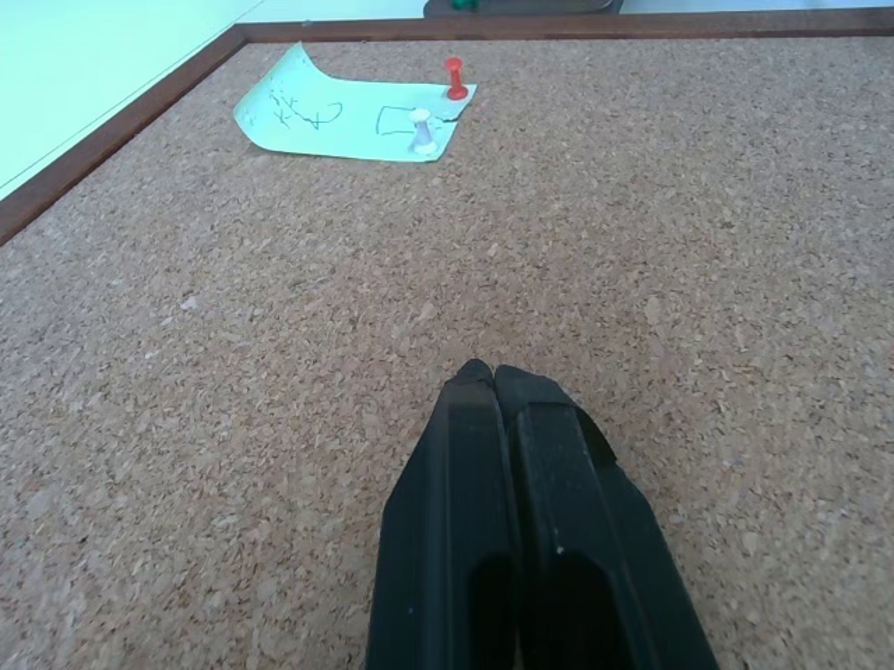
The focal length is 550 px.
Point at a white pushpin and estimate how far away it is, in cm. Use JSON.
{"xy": [423, 145], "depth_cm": 17.2}
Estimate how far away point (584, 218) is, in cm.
14.0
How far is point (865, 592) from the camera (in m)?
0.078
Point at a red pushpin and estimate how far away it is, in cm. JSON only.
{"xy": [457, 91], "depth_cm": 19.0}
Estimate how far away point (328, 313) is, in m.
0.128
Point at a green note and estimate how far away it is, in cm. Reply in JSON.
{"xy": [302, 110], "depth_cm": 19.6}
